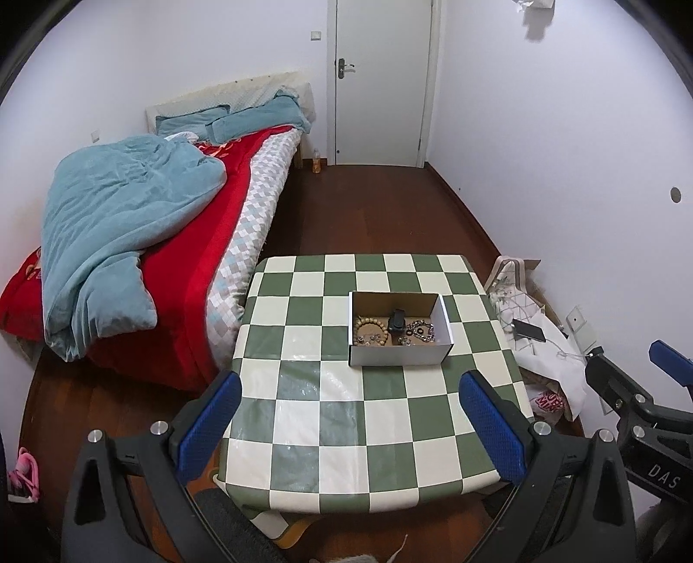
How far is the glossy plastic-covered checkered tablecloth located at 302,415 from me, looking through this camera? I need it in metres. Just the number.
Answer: 0.403
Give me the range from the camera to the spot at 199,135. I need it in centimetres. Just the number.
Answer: 155.1
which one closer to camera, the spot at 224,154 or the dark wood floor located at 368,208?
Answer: spot at 224,154
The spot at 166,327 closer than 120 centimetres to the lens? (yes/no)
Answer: yes
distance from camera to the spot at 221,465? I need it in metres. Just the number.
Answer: 0.327
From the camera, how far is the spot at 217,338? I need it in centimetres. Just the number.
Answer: 53.6
